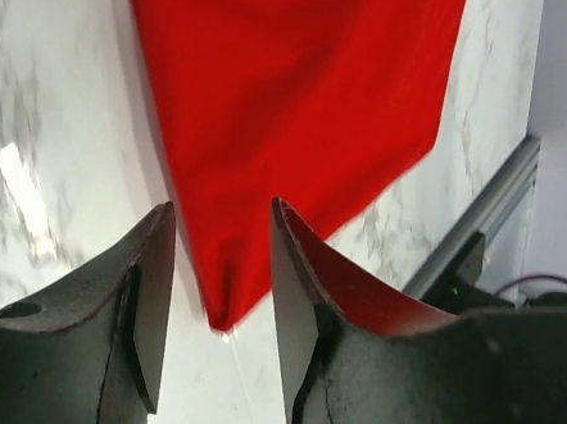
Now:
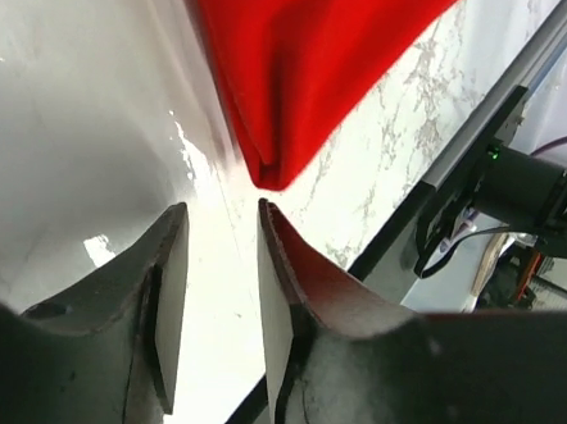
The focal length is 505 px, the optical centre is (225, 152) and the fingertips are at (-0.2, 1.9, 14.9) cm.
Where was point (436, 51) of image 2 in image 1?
[380, 216]
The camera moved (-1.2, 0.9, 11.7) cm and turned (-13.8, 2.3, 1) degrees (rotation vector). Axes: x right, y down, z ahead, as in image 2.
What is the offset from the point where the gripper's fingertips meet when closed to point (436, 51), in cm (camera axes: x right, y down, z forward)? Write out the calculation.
Match in image 1: (380, 216)
Lens distortion: small
With the camera's turn undone = (380, 216) rotated by (13.8, -2.3, -1) degrees = (358, 91)
Parallax in x = 358 - 436 = -78 px
Pixels from centre = 358 - 225 = 133 px
Depth = (focal length * move right - pixels from centre * move ahead) / parallax = (505 * (-1.2) - 133 * 11.7) / (-78) = (-606 - 1556.1) / (-78) = -2162.1 / (-78) = 27.7 cm
Right of the camera = (x - centre x) * depth / focal length = (436 - 225) * 27.7 / 505 = 11.6 cm
Down from the camera = (y - centre y) * depth / focal length = (51 - 152) * 27.7 / 505 = -5.5 cm
From the fingertips = (right, down, depth) - fingertips = (11.6, -5.5, 27.7) - (-0.2, 1.9, 14.9) = (11.8, -7.4, 12.8) cm
Between the fingers? no
